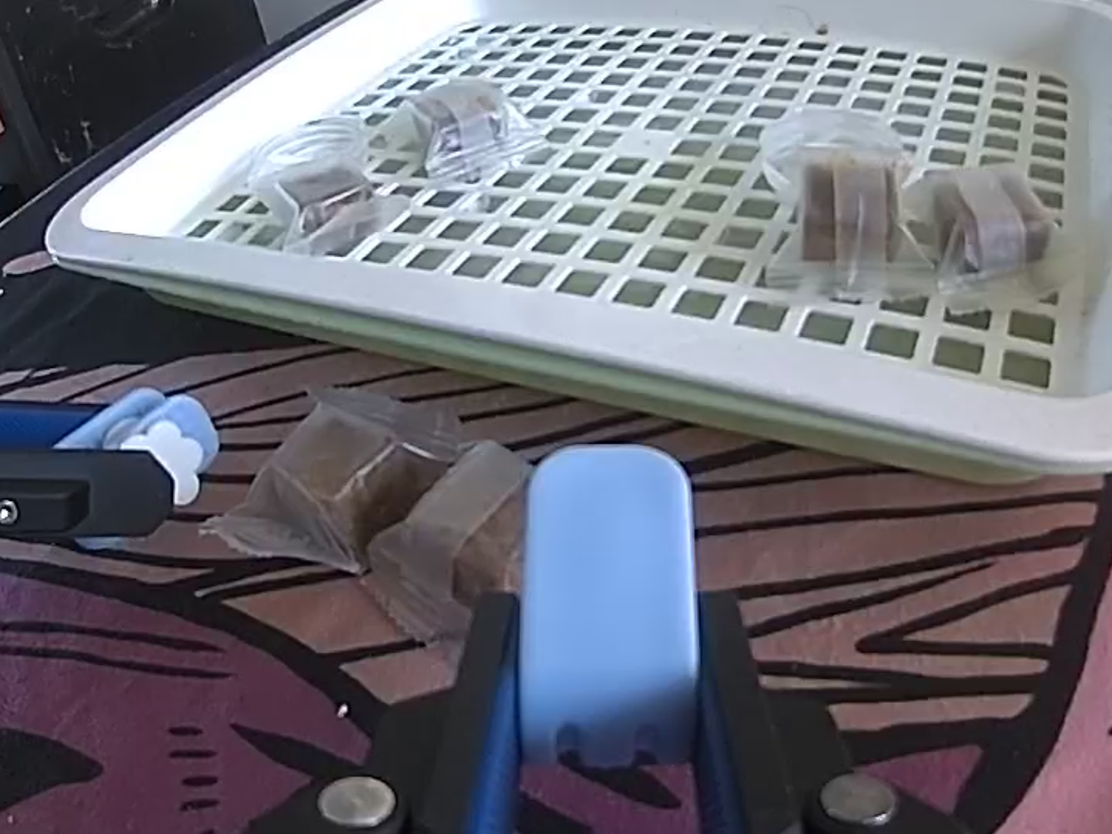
The blue block at (605, 658) width? (Unit: millimeters) Leave out the unit. 20
Tell me the actual length of the blue block at (605, 658). (Unit: millimeters) Leave out the unit. 39
Could you tell me how far apart the tray at (890, 386) and the blue block at (605, 658) really are? (Unit: millimeters) Leave out the unit. 81
